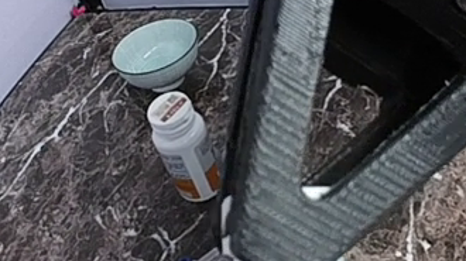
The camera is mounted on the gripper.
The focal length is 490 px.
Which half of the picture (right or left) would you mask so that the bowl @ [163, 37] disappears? left
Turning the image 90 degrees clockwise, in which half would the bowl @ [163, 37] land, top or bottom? top
